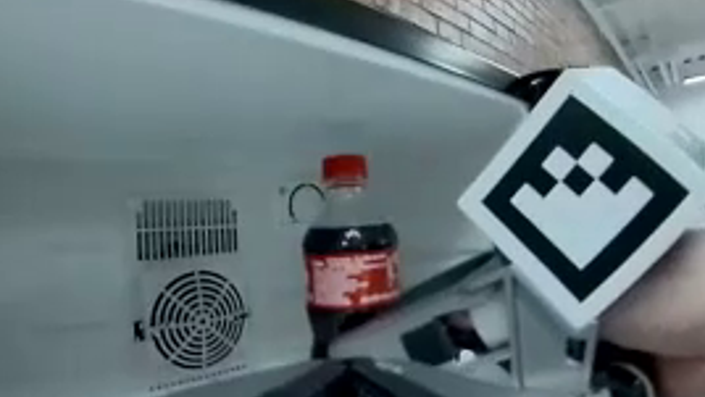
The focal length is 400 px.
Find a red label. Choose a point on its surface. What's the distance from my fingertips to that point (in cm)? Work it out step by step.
Where the fingertips would meet: at (364, 349), depth ~ 11.0 cm
Red label: at (353, 282), depth ~ 22.0 cm
Forward = object depth - fingertip depth = 22.0 - 11.0 = 11.0 cm
Right of the fingertips ~ 0.1 cm
Down from the fingertips ~ 1.2 cm
Distance = sqrt(forward**2 + right**2 + down**2) = sqrt(11.0**2 + 0.1**2 + 1.2**2) = 11.1 cm
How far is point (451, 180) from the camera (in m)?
0.33
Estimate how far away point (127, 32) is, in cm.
12.5
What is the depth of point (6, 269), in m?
0.22
